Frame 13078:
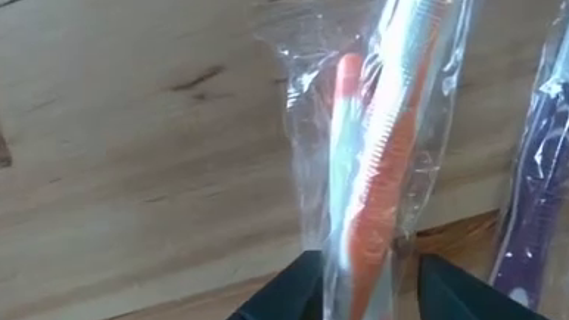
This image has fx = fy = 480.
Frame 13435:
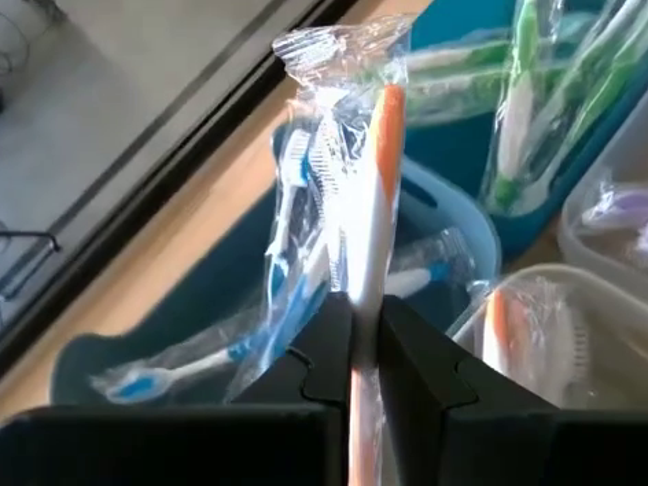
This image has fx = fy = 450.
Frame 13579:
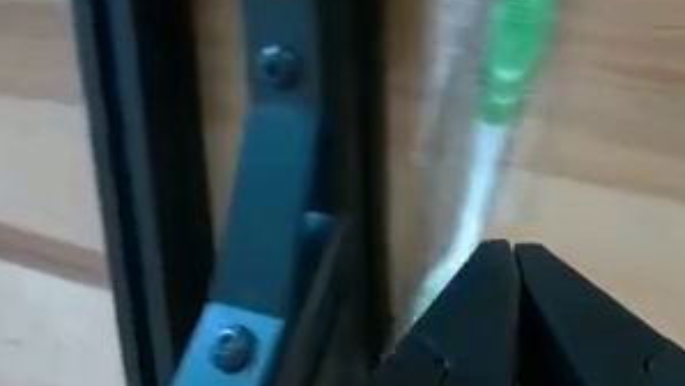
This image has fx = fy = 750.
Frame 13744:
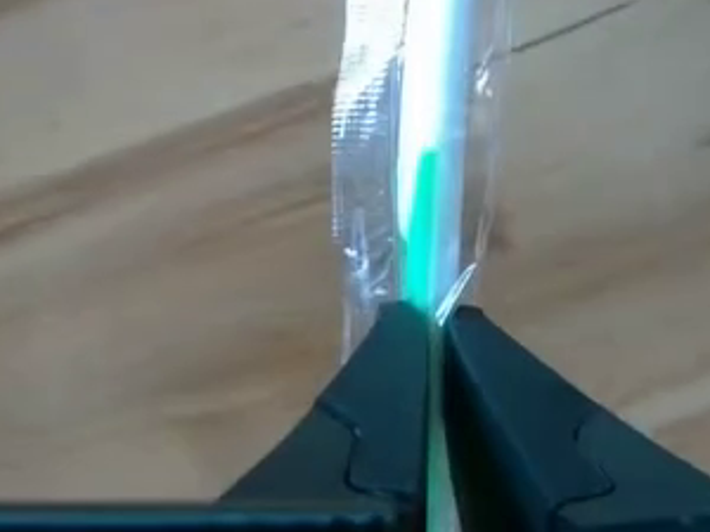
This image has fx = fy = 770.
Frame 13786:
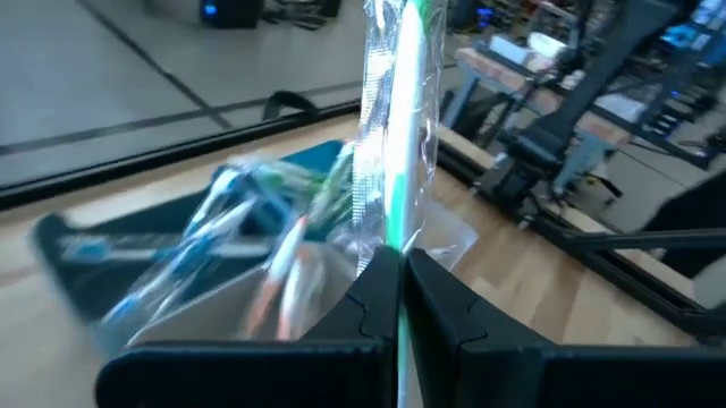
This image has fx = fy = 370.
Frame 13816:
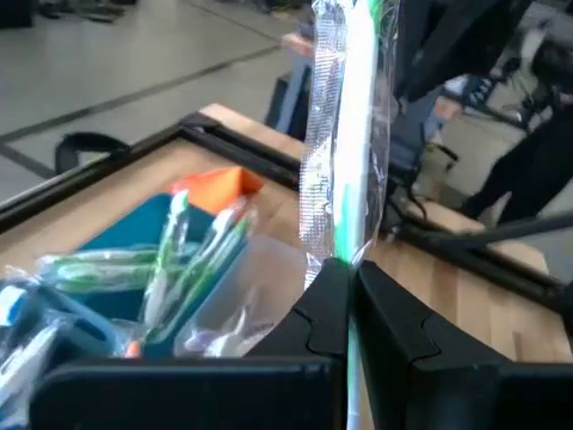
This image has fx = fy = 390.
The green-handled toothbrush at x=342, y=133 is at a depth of 102 millimeters.
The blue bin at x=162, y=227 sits 473 millimeters from the camera.
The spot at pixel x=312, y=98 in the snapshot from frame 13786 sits 2767 millimeters from the camera.
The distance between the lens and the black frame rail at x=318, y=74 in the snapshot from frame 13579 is 147 millimeters.
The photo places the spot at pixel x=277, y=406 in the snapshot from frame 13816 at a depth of 35 millimeters.
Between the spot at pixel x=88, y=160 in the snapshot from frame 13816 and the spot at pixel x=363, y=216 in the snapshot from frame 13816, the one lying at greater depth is the spot at pixel x=88, y=160 in the snapshot from frame 13816.
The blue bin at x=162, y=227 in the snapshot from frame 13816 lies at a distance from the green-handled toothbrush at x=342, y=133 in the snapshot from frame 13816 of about 407 millimeters.
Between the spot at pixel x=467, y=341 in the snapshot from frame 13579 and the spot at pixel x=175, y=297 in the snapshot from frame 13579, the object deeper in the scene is the spot at pixel x=175, y=297 in the snapshot from frame 13579.
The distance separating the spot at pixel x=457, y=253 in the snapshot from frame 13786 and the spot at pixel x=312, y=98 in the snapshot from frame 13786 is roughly 2499 millimeters.
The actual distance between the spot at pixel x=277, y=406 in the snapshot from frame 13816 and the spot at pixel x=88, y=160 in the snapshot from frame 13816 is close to 625 millimeters.
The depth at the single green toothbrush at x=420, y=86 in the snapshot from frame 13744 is 94 millimeters.
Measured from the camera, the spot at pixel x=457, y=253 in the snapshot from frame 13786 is 488 millimeters away.
